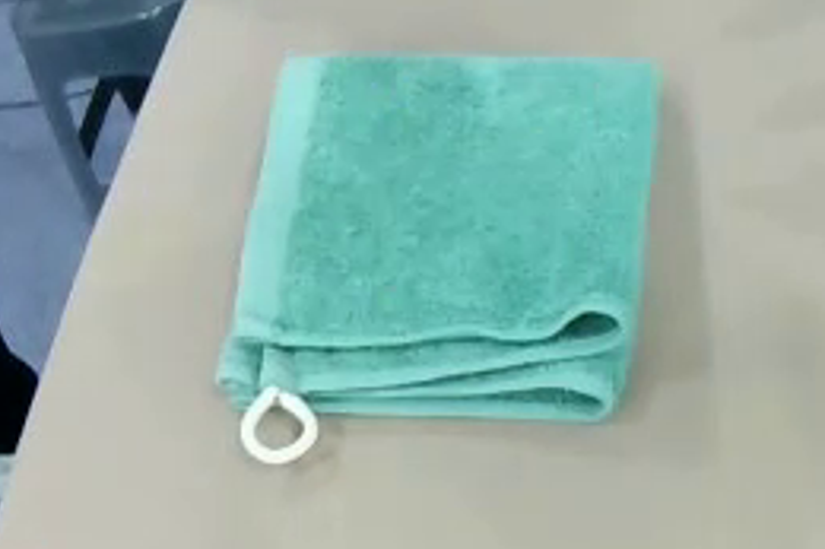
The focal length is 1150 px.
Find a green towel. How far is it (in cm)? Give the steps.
Location: (445, 242)
Edge pixels: (247, 228), (641, 243)
Apparent span = sqrt((641 - 247)^2 + (243 - 228)^2) = 394 px
True span ≈ 17.0 cm
Depth = focal length * true span / apparent span = 1150 * 17.0 / 394 = 49.6 cm
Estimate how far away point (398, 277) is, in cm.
48.8
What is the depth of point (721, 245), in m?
0.48
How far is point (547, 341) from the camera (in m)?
0.46
